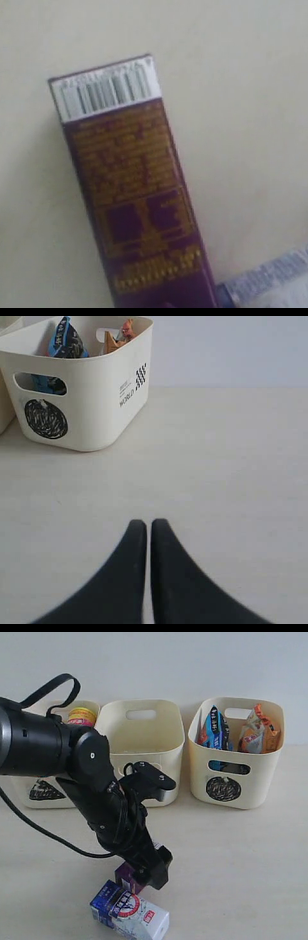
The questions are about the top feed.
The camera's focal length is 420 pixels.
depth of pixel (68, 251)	17.7 centimetres
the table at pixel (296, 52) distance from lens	16.9 centimetres
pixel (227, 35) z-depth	16.8 centimetres
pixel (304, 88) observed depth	17.1 centimetres
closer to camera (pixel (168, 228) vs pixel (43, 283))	Pixel (168, 228)
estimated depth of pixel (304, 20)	16.8 centimetres
